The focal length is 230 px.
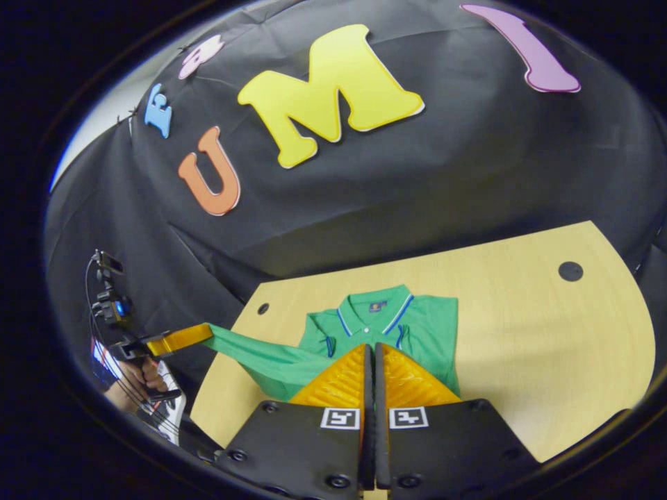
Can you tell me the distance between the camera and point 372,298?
47.9 centimetres

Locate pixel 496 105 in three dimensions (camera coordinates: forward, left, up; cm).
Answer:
(23.4, -27.1, 30.4)

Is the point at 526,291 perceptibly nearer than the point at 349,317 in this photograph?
Yes

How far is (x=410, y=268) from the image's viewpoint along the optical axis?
19.88 inches

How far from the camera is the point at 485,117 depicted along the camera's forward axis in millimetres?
262

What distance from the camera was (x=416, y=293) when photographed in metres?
0.430

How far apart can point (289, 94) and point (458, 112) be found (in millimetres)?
350

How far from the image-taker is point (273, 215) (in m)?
0.612

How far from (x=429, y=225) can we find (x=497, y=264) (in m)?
0.183

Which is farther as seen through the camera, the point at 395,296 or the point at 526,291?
the point at 395,296

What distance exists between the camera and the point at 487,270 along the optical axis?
1.212ft

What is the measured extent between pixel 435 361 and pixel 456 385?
0.060 m

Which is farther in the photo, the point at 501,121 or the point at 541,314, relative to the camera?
the point at 501,121

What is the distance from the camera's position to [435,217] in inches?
17.60

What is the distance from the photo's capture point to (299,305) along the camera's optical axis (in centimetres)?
60.7

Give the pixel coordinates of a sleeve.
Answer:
[253,351]

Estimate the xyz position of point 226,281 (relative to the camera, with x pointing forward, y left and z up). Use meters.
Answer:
(0.955, 0.511, -0.161)

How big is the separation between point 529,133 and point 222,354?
39.91 inches
